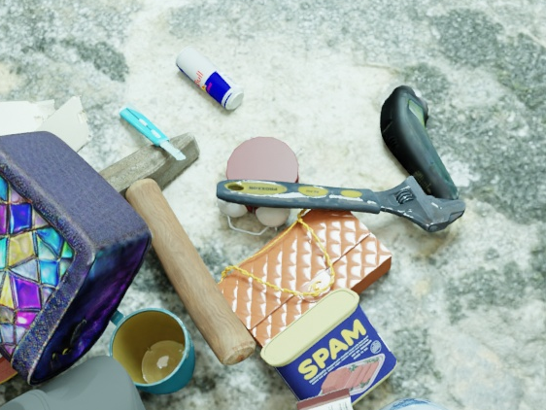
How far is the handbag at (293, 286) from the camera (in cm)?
99.0
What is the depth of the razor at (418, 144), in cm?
102.1
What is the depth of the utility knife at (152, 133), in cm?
106.0
